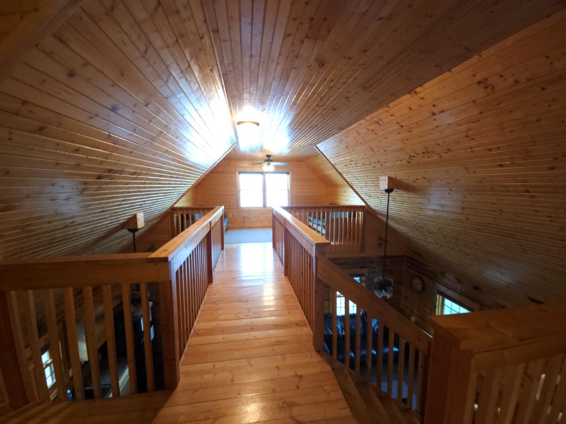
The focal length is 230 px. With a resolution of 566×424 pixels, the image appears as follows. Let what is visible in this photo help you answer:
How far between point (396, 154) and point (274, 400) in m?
2.94

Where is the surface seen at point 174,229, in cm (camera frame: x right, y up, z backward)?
(-239, -39, -506)

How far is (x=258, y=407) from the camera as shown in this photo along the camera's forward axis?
1.41m

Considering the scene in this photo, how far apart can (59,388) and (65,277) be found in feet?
2.46

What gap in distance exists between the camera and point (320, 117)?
287 centimetres

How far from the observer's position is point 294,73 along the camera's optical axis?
1830mm

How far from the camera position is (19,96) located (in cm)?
95

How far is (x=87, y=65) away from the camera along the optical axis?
101 cm

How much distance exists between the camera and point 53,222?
2121mm

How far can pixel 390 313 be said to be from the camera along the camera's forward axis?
1.58 meters

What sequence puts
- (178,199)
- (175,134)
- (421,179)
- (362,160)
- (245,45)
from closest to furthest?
(245,45), (175,134), (421,179), (362,160), (178,199)

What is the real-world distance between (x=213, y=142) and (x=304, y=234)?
6.96 feet

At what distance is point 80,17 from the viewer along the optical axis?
0.84 metres

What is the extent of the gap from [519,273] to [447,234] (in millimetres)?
965

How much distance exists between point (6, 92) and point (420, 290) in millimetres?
6412

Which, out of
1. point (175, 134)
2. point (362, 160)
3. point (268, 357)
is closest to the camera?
point (268, 357)

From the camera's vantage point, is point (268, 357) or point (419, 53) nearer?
point (419, 53)

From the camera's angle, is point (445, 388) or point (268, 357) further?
point (268, 357)

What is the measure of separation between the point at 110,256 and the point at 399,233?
539cm

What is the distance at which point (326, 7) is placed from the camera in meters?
1.16

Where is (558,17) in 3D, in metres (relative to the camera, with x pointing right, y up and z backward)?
(1.34, 0.95, -1.12)

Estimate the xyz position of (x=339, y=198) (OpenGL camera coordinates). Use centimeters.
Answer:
(179, 43, -729)
